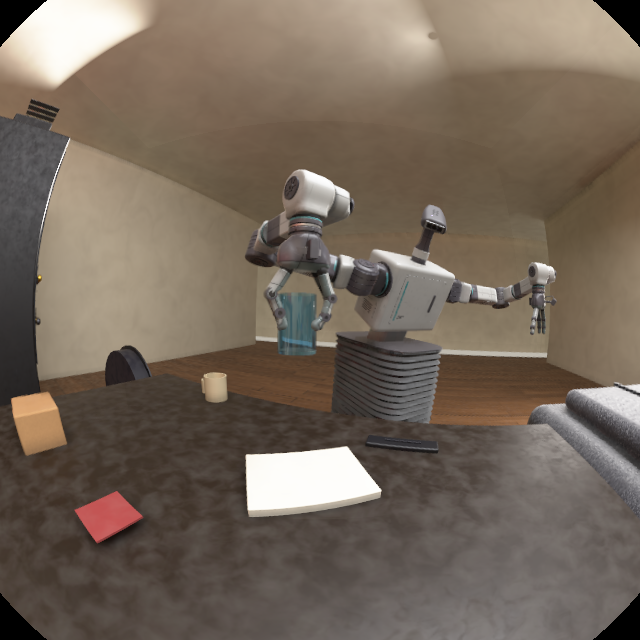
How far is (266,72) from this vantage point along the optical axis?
54.40 inches

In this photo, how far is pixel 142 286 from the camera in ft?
9.666

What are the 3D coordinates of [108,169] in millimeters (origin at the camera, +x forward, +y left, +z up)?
(2064, 2761, 1965)

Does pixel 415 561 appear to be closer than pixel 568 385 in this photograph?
Yes

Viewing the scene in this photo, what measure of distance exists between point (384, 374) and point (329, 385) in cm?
191.1

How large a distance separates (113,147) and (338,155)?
2.992 metres

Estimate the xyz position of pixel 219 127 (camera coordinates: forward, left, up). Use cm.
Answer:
(209.8, 111.9, 214.4)

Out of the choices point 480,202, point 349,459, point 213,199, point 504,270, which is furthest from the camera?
point 504,270

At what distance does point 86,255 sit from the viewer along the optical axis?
6.774 ft

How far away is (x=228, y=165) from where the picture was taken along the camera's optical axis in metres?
2.961

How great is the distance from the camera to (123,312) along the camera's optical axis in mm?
2673

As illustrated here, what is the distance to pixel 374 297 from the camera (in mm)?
921

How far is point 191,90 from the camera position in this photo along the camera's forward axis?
1436 millimetres

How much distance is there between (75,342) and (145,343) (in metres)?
1.110

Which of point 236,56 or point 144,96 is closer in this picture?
point 236,56

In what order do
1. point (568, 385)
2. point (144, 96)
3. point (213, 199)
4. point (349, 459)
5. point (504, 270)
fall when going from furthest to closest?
point (504, 270)
point (213, 199)
point (568, 385)
point (144, 96)
point (349, 459)

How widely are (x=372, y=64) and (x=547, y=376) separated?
4323 millimetres

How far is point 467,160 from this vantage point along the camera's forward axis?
7.984 ft

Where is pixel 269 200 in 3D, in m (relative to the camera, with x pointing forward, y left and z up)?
(4.293, 0.938, 2.220)

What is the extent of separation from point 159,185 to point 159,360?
2.675 meters

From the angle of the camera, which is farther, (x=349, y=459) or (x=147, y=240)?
(x=147, y=240)

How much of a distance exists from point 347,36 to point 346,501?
8.123 feet

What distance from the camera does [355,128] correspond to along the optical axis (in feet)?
7.258
